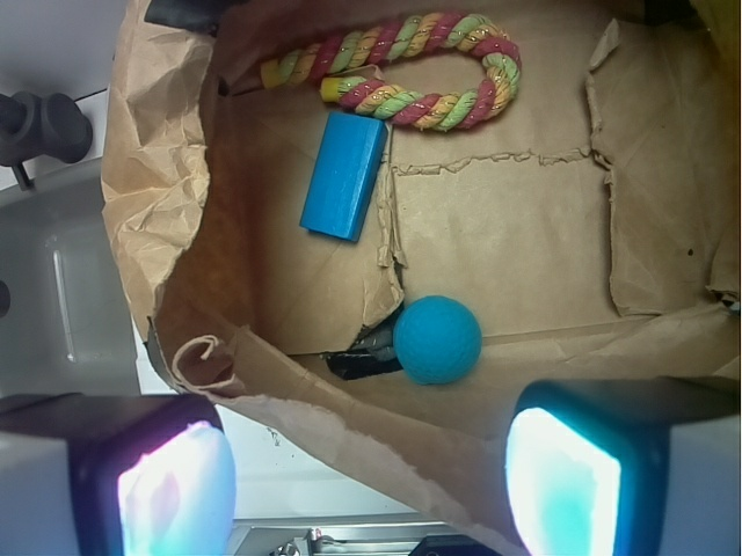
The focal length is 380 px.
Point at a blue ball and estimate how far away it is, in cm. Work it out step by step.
Position in the image: (436, 330)
Opposite edges: (393, 340), (481, 340)
Size in the image = 481 − 393 = 88 px
True size ≈ 4.0 cm
Distance from the camera = focal length × true size ÷ size in the image = 380 × 4.0 ÷ 88 = 17.3 cm
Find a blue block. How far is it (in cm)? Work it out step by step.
Position in the image: (343, 178)
Opposite edges: (329, 234), (360, 116)
Size in the image = √((360 − 329)² + (234 − 116)²) = 122 px
True size ≈ 6.1 cm
Distance from the camera = focal length × true size ÷ size in the image = 380 × 6.1 ÷ 122 = 19.0 cm
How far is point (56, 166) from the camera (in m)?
0.263
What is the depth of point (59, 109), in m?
0.232
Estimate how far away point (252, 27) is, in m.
0.175
